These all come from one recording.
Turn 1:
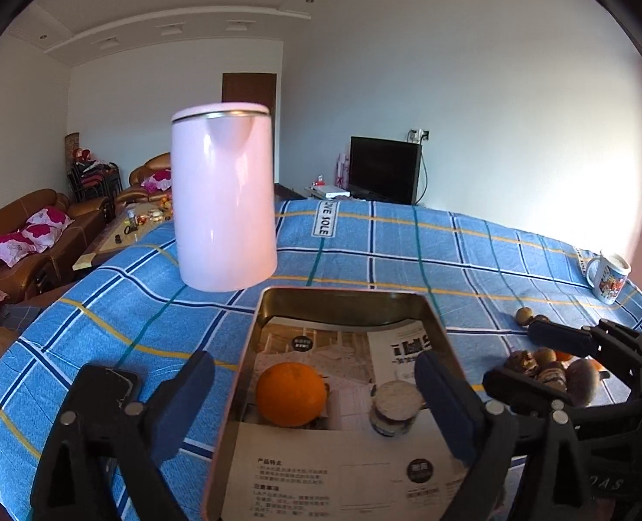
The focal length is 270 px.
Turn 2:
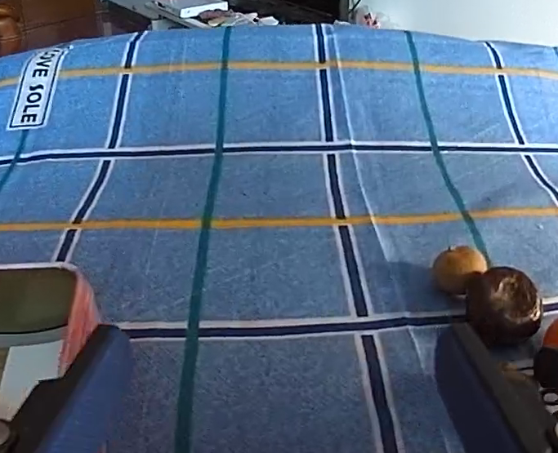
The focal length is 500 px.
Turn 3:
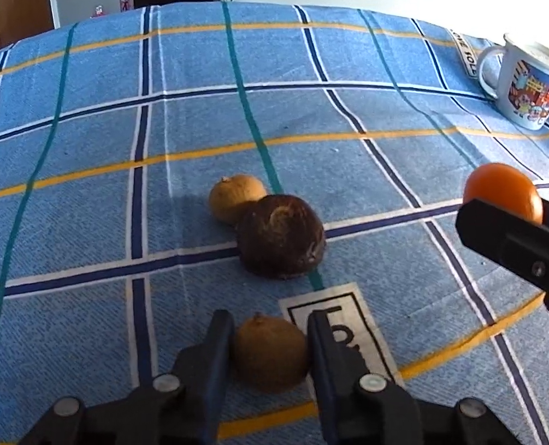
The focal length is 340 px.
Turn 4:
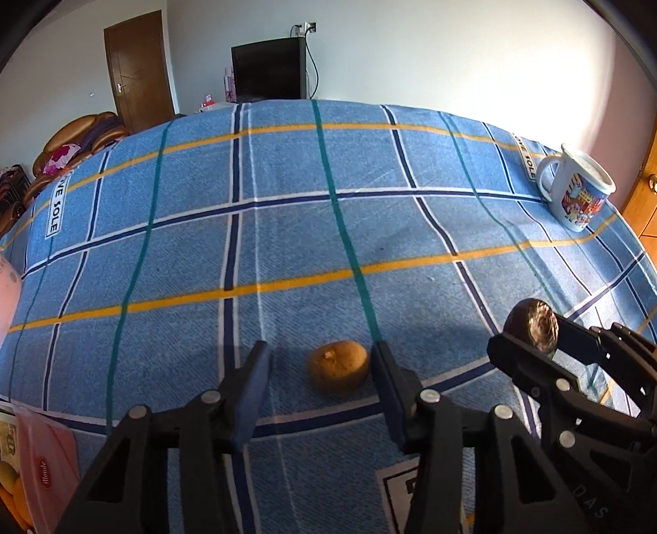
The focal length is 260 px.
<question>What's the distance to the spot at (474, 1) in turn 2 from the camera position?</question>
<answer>~1.280 metres</answer>
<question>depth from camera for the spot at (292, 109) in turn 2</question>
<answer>~0.361 metres</answer>
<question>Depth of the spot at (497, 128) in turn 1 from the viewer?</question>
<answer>~1.102 metres</answer>
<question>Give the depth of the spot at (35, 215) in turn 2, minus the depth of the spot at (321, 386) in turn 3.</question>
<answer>0.202 metres</answer>
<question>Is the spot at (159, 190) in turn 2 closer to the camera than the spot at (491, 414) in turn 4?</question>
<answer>no</answer>
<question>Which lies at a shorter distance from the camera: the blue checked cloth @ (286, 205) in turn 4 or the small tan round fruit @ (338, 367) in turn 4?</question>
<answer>the small tan round fruit</answer>
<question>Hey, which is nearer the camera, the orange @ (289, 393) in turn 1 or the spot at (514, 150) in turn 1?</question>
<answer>the orange @ (289, 393) in turn 1</answer>
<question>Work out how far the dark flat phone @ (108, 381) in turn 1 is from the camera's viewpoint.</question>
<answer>~0.148 metres</answer>
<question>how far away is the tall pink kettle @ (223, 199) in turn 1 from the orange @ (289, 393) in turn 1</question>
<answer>~0.207 metres</answer>
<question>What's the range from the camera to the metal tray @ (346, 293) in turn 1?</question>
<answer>~0.237 metres</answer>
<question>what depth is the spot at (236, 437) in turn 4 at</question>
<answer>~0.059 metres</answer>
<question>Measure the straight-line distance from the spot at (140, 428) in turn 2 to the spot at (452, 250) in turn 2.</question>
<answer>~0.164 metres</answer>
